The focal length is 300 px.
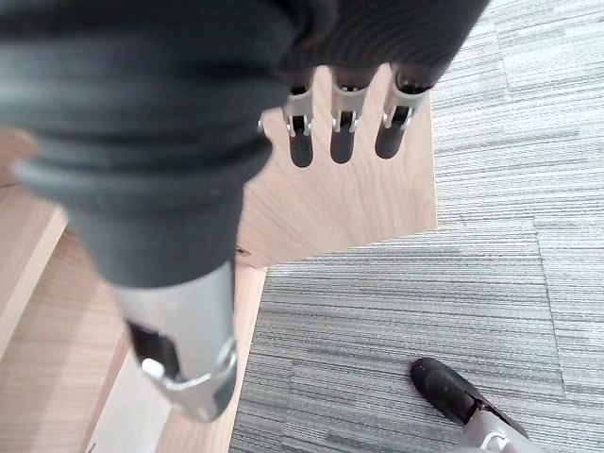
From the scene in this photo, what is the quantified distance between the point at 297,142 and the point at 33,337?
61.2 centimetres

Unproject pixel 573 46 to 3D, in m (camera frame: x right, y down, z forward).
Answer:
(0.666, -0.454, 0.678)

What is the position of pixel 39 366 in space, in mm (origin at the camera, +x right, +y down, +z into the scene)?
(-439, 222, 525)

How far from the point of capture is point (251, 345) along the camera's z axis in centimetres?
64.4

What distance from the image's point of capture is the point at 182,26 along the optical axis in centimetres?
4.3

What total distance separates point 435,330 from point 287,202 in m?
0.359

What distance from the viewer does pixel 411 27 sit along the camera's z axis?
0.215 ft

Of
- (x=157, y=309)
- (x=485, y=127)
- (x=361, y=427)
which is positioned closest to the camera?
(x=157, y=309)

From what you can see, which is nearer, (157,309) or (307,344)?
(157,309)

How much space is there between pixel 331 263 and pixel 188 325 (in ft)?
1.957

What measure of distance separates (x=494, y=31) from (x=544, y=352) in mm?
813

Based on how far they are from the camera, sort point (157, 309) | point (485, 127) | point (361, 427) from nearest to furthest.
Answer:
point (157, 309) < point (361, 427) < point (485, 127)

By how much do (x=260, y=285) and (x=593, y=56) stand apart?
0.912 m

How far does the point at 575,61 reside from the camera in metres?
0.659

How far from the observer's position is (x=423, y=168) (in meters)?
0.404

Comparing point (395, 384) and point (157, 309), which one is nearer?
point (157, 309)

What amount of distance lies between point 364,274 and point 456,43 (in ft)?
1.884

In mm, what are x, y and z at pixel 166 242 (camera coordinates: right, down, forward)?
(-25, 0, 61)

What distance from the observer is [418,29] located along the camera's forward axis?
66 millimetres

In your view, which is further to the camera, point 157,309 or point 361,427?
point 361,427

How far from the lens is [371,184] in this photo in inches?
16.69

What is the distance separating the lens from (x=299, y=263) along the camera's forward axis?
2.249 ft

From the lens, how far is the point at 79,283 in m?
0.588
